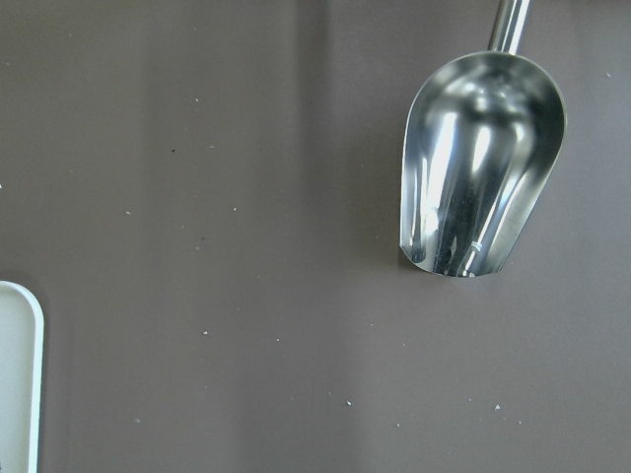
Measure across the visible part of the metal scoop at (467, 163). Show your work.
Real size ~ 14.6 cm
Endpoints: (417, 265), (521, 57)
Apparent size = sqrt((521 - 417)**2 + (265 - 57)**2) = 233 px
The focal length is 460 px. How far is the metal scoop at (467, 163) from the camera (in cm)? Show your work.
Distance from the camera = focal length * real size / apparent size = 460 * 14.6 / 233 = 28.8 cm
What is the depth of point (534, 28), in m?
0.328
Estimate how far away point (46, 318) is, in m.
0.358
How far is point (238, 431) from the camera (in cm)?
33.5
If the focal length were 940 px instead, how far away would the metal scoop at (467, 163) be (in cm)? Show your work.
Distance from the camera = focal length * real size / apparent size = 940 * 14.6 / 233 = 58.9 cm
